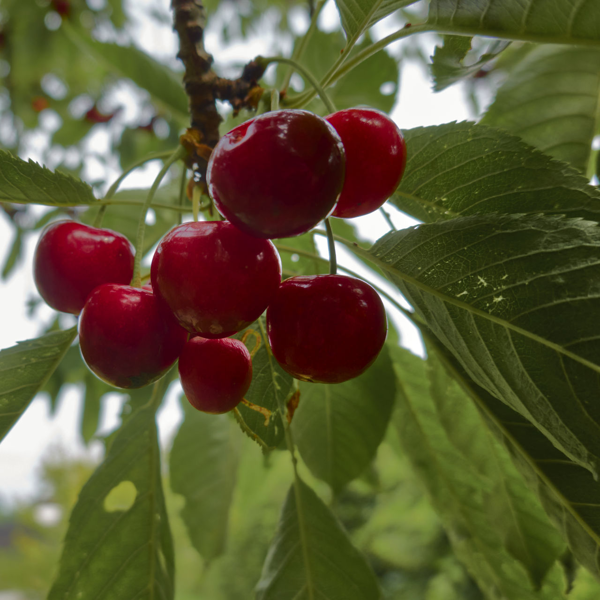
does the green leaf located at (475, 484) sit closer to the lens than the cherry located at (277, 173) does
no
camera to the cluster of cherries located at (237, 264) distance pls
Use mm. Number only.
135
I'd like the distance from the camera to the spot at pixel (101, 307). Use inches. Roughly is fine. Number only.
6
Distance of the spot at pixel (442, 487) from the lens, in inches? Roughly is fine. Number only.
9
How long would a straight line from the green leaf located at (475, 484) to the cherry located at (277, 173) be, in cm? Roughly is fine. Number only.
13
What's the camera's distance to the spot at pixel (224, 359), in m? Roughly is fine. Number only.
0.15
